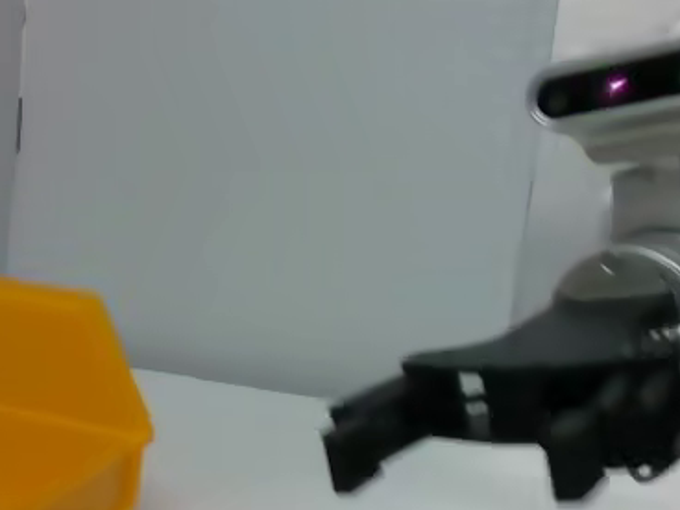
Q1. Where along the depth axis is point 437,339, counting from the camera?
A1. 0.863 m from the camera.

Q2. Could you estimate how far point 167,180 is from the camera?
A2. I'd say 0.873 m.

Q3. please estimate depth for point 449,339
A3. Around 0.861 m.

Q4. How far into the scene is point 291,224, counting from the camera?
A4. Its depth is about 0.865 m.

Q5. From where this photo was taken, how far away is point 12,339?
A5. It's 0.526 m away.

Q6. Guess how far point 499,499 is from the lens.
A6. I'd estimate 0.679 m.

